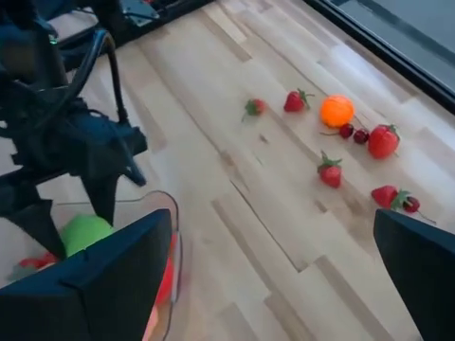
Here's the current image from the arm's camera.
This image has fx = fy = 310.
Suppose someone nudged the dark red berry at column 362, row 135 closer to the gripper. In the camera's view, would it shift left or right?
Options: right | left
left
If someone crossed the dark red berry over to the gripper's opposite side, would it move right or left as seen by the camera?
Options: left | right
left
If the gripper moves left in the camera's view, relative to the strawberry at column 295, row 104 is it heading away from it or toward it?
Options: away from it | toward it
away from it
